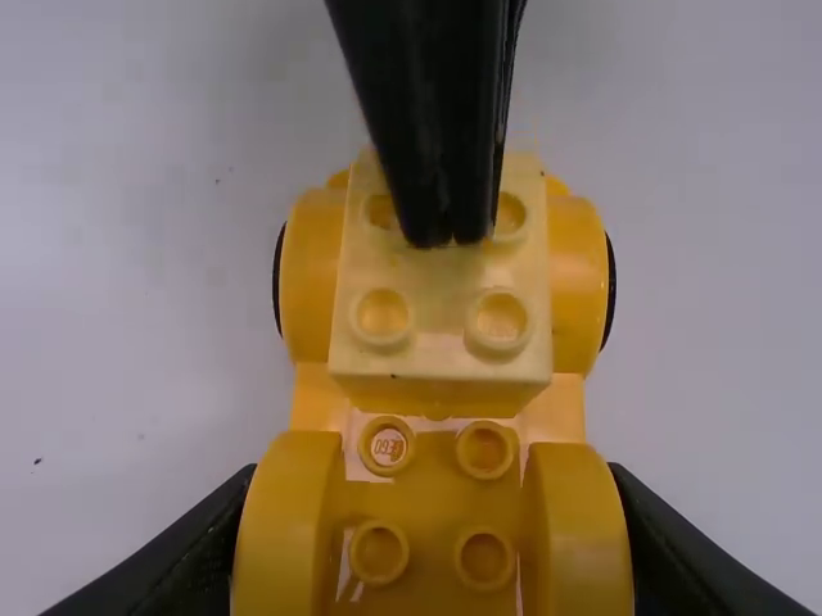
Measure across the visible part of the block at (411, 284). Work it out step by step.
True size ~ 3.0 cm
Endpoints: (336, 283), (547, 287)
Size in pixels = sqrt((547 - 336)**2 + (287 - 283)**2) = 211 px
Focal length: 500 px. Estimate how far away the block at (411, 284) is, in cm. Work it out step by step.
Depth = focal length * true size / size in pixels = 500 * 3.0 / 211 = 7.1 cm
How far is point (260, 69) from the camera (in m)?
0.138
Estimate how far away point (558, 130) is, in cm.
12.9
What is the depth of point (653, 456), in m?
0.104
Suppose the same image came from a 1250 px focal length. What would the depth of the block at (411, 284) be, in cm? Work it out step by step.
Depth = focal length * true size / size in pixels = 1250 * 3.0 / 211 = 17.8 cm
